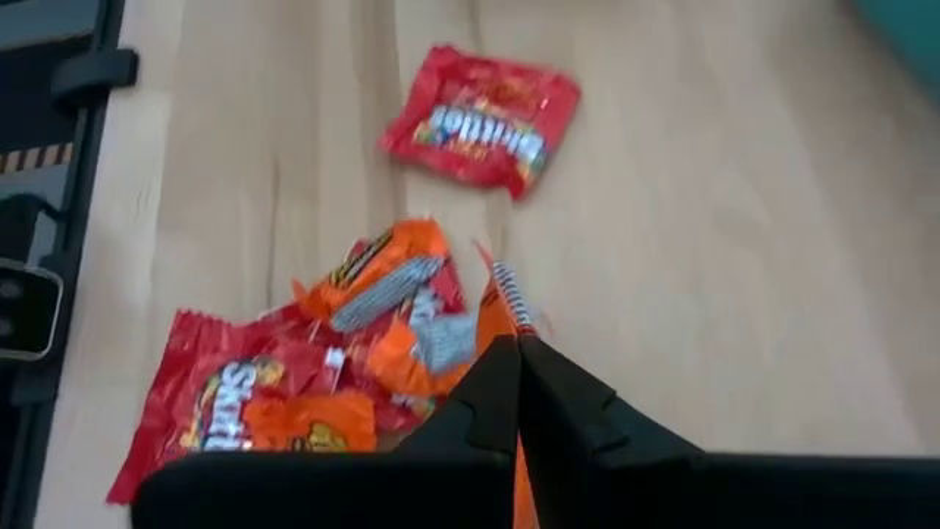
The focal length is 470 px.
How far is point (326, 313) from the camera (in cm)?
20.5
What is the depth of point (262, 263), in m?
0.240
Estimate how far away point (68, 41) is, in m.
0.322
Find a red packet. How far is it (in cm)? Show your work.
Position in the image: (478, 127)
Endpoints: (412, 90), (558, 144)
Apparent size = sqrt((558 - 412)**2 + (144 - 90)**2) = 156 px
True size ~ 8.1 cm
Distance from the camera = focal length * true size / apparent size = 470 * 8.1 / 156 = 24.4 cm
